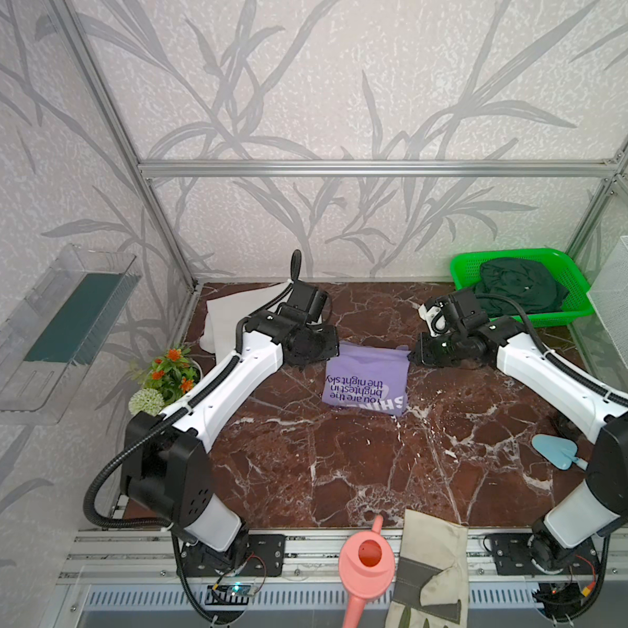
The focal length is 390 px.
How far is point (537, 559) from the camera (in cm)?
71.8
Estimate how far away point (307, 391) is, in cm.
98.9
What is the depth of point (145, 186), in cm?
98.3
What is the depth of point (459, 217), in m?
1.119
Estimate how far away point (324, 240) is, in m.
1.176
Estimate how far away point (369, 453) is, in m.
0.890
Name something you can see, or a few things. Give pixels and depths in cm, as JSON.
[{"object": "pink watering can", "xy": [367, 563], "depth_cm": 64.2}, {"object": "right wiring bundle", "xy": [561, 602], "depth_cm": 74.0}, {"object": "beige gardening glove", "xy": [432, 590], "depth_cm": 70.4}]
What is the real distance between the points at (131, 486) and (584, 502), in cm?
60.7
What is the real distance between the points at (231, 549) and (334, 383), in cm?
37.3
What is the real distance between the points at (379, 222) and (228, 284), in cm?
52.6
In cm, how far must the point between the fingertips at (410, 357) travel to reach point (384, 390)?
10.3
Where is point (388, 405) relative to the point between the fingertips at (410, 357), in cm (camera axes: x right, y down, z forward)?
-4.6, 11.7, 4.4
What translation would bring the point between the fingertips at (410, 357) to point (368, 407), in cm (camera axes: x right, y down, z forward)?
-9.1, 12.5, 5.4
